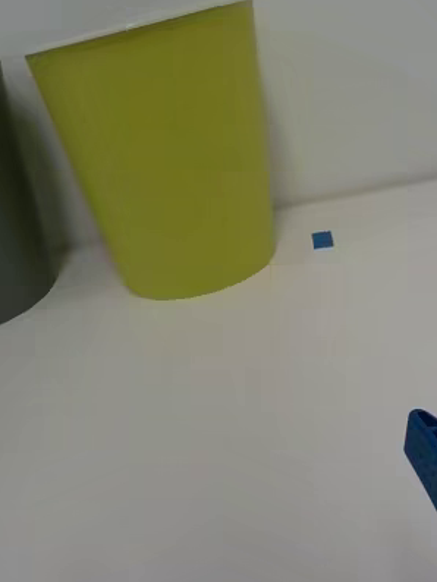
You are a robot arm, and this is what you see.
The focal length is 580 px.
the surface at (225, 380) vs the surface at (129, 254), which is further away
the surface at (129, 254)
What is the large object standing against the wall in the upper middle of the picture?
It looks like a yellow-green tapered bin or cup.
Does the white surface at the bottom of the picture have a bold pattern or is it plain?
Plain, with no bold pattern
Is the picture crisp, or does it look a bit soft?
A bit soft and low-resolution
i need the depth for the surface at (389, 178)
63.5 centimetres
